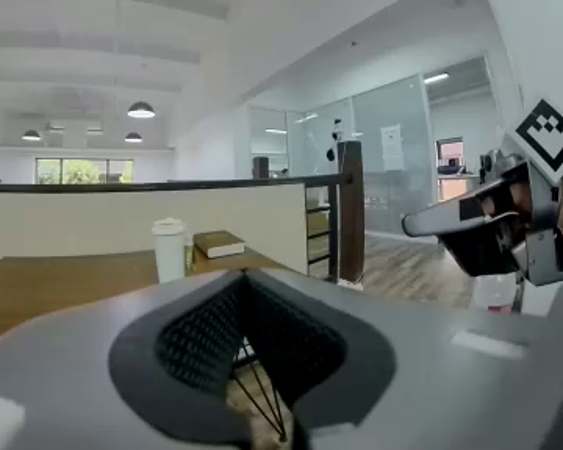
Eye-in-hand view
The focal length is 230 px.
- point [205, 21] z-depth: 270 cm.
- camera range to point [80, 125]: 406 cm.
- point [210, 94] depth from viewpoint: 366 cm.
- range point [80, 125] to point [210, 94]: 355 cm.
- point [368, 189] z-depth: 398 cm.
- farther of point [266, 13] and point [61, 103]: Point [61, 103].
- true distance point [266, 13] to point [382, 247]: 352 cm.
